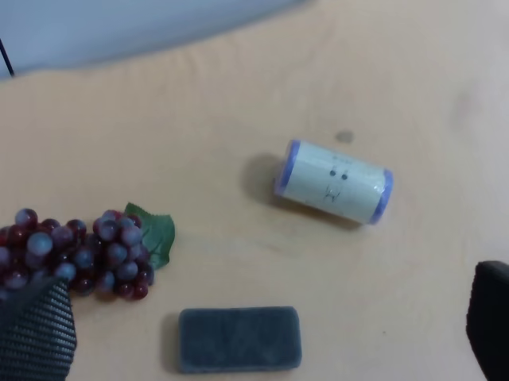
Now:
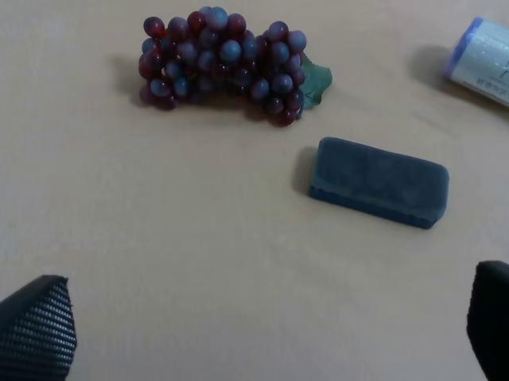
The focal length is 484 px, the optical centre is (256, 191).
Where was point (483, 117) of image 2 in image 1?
[317, 227]
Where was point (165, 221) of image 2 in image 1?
out of view
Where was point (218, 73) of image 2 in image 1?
hidden
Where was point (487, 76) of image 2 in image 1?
[313, 197]
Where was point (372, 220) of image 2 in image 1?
[242, 378]
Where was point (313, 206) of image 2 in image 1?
out of view
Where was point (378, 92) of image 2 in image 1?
[221, 226]
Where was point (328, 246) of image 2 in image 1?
out of view
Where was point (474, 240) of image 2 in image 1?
[329, 366]
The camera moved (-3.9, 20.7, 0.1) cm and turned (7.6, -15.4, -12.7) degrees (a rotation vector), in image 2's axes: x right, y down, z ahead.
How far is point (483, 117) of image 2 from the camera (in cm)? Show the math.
In image 1: (317, 227)
Lens distortion: small
Without the rotation = (317, 227) rotated by (-7.6, 15.4, 12.7) degrees = (441, 327)
Parallax in y = 327 - 117 = 210 px
Pixels from centre = 327 - 191 = 136 px
Depth = (focal length * move down - pixels from centre * move ahead) / parallax = (484 * 20.7 - 136 * 0.1) / 210 = (10018.8 - 13.6) / 210 = 10005.2 / 210 = 47.6 cm
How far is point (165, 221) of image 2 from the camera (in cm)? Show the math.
In image 1: out of view, so can't triangulate
Depth ~ 39.0 cm
